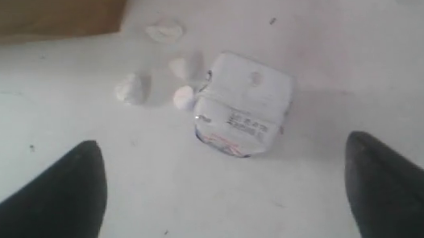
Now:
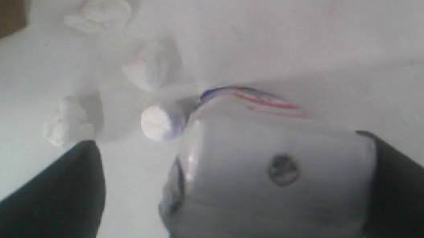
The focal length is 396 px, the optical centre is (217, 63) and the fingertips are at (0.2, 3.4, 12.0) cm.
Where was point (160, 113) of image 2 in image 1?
[188, 89]
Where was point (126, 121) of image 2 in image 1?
[165, 95]
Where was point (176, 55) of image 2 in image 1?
[201, 62]
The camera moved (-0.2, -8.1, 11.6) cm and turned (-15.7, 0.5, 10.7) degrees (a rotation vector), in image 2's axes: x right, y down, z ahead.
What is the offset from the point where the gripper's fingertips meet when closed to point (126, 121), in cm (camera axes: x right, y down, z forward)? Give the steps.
Match in image 1: (165, 95)
Lens distortion: small
Corrected for the turn = (165, 95) rotated by (15.7, -0.5, -10.7) degrees = (158, -4)
Disparity in y = -4 − 121 = -125 px
Pixels from centre = -4 − 63 = -67 px
Depth = (focal length × move down − pixels from centre × move ahead) ÷ disparity = (396 × (-8.1) − (-67) × 11.6) ÷ (-125) = (-3207.6 − (-777.2)) ÷ (-125) = -2430.4 ÷ (-125) = 19.4 cm
Right of the camera = (x − centre x) × depth ÷ focal length = (126 − 217) × 19.4 ÷ 396 = -4.5 cm
Down from the camera = (y − centre y) × depth ÷ focal length = (121 − 63) × 19.4 ÷ 396 = 2.8 cm
From the fingertips = (right, down, depth) − fingertips = (-4.5, 2.8, 19.4) − (0.2, 3.4, 12.0) = (-4.7, -0.6, 7.4) cm
If I closed now, would that point be between the fingertips? no
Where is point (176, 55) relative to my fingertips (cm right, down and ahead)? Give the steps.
Match in image 1: (201, 62)
Lens distortion: small
Corrected for the turn = (201, 62) rotated by (15.7, -0.5, -10.7) degrees = (187, -45)
Disparity in y = -45 − 55 = -100 px
Pixels from centre = -45 − 63 = -108 px
Depth = (focal length × move down − pixels from centre × move ahead) ÷ disparity = (396 × (-8.1) − (-108) × 11.6) ÷ (-100) = (-3207.6 − (-1252.8)) ÷ (-100) = -1954.8 ÷ (-100) = 19.5 cm
Right of the camera = (x − centre x) × depth ÷ focal length = (176 − 217) × 19.5 ÷ 396 = -2.0 cm
Down from the camera = (y − centre y) × depth ÷ focal length = (55 − 63) × 19.5 ÷ 396 = -0.4 cm
From the fingertips = (right, down, depth) − fingertips = (-2.0, -0.4, 19.5) − (0.2, 3.4, 12.0) = (-2.2, -3.8, 7.5) cm
If I closed now, would that point be between the fingertips? no
